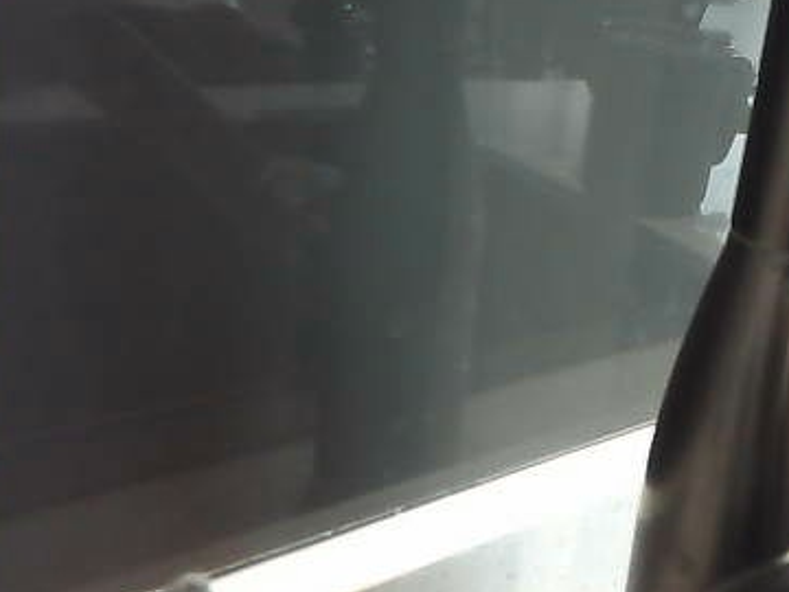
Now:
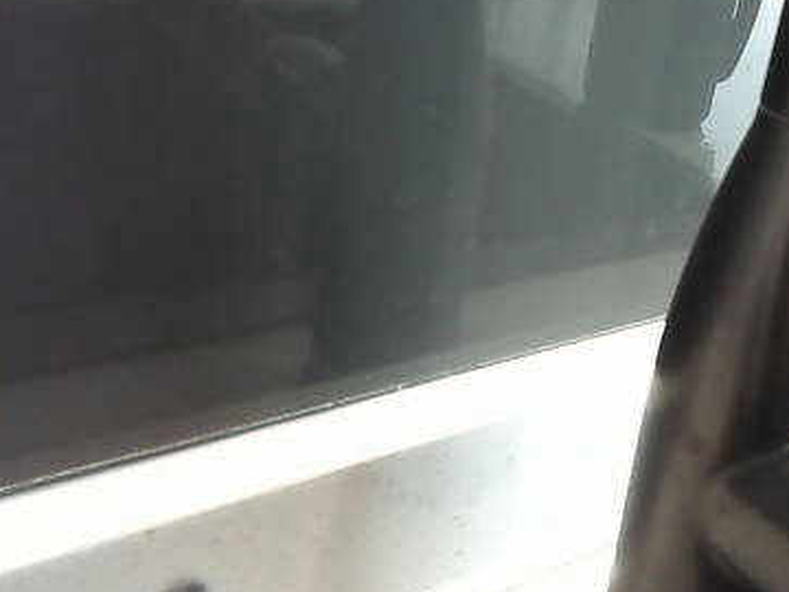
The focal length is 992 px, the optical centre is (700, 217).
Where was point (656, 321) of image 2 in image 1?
[654, 419]
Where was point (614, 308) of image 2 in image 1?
[611, 412]
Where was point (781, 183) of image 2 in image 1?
[754, 304]
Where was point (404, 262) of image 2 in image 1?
[399, 383]
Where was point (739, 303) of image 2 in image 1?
[720, 423]
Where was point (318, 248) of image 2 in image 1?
[314, 377]
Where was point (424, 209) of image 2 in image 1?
[416, 330]
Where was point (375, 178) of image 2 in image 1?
[367, 305]
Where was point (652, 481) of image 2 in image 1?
out of view
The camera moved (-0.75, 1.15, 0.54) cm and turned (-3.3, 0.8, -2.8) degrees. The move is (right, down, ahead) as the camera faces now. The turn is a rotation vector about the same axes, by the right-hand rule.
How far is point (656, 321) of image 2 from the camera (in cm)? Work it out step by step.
Same point in image 1: (654, 419)
Lens distortion: small
With the camera's turn undone = (654, 419) rotated by (3.3, -0.8, 2.8) degrees = (632, 357)
Parallax in y = 357 - 321 = 36 px
Pixels from centre = 357 - 217 = 140 px
Depth = (focal length × move down - pixels from centre × move ahead) / parallax = (992 × 1.15 - 140 × 0.54) / 36 = (1140.8 - 75.6) / 36 = 1065.2 / 36 = 29.6 cm
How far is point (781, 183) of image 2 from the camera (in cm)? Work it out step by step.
Same point in image 1: (754, 304)
Lens distortion: small
With the camera's turn undone = (754, 304) rotated by (3.3, -0.8, 2.8) degrees = (737, 249)
Parallax in y = 249 - 183 = 66 px
Pixels from centre = 249 - 217 = 32 px
Depth = (focal length × move down - pixels from centre × move ahead) / parallax = (992 × 1.15 - 32 × 0.54) / 66 = (1140.8 - 17.28) / 66 = 1123.52 / 66 = 17.0 cm
